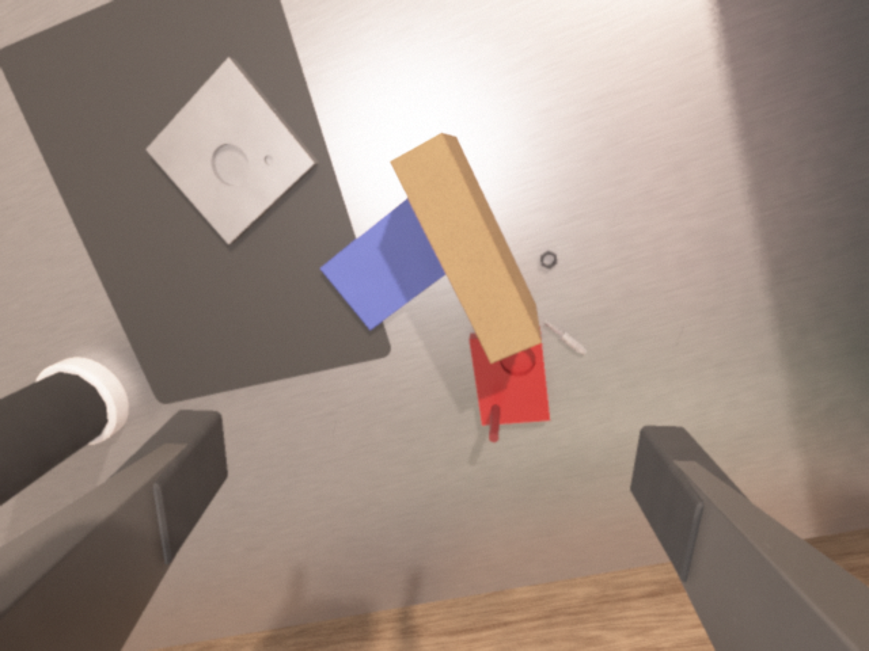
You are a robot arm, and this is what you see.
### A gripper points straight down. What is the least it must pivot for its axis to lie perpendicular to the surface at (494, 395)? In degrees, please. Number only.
0

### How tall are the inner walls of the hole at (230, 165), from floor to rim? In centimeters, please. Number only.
0.6

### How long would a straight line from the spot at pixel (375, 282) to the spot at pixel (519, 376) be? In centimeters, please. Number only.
14.7

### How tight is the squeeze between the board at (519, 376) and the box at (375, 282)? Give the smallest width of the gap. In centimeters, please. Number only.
5.5

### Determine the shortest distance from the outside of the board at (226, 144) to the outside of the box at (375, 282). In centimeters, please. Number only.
6.6

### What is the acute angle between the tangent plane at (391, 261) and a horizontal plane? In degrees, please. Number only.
0

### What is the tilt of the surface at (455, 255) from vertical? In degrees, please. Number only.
90

